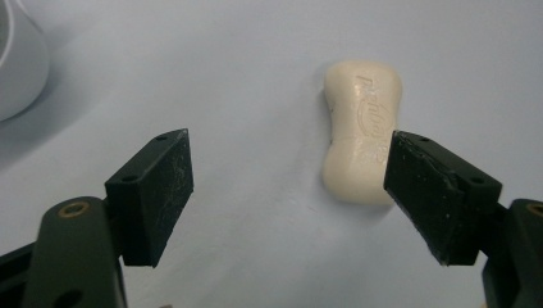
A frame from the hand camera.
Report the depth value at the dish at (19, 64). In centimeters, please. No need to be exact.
Around 15 cm.

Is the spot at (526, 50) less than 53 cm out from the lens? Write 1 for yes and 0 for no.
1

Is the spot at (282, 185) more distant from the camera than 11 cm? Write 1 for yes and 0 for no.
1

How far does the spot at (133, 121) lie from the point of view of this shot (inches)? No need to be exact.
Around 7 in.

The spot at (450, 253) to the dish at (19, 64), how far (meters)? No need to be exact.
Around 0.21 m.

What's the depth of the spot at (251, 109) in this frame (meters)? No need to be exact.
Around 0.19 m.

